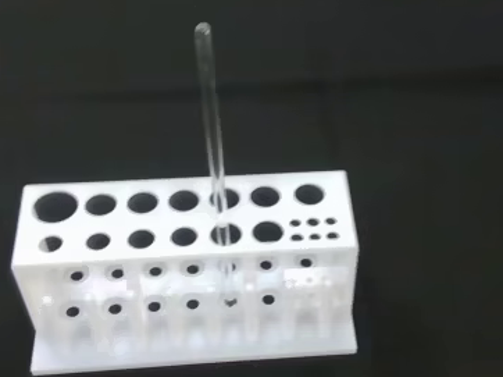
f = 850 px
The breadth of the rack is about 132 millimeters.
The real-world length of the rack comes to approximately 228 millimeters.
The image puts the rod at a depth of 522 millimeters.
